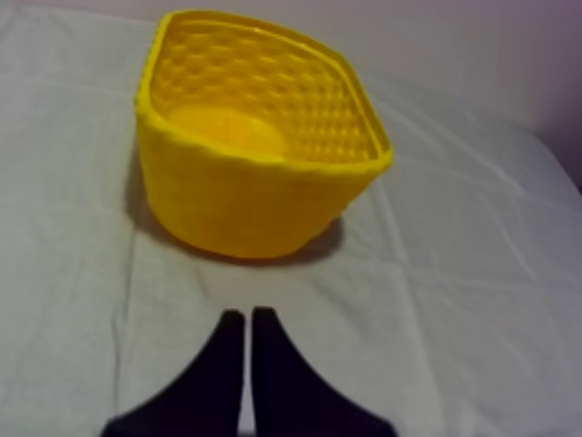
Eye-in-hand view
Operator: Now find how far the point at 66,394 is from the point at 33,129. [centimetres] Just the number.
Robot: 25.1
Operator: The point at 321,50 or the point at 199,162, which one's closer?
Robot: point at 199,162
Operator: the point at 33,129 or the point at 392,30 nearer to camera
Robot: point at 33,129
Operator: Work out how far the point at 66,394 is from the camera's viewpoint. [centimetres] Just the number.
Robot: 22.3
Operator: Depth reading at the point at 428,79? [centimetres] Just the number.
Robot: 67.6
Operator: The point at 199,162 to the point at 321,50, how far? [centimetres] Just the number.
Robot: 22.2
Operator: What's the camera's distance to the point at 558,234? [centimetres] Just the number.
Robot: 53.5
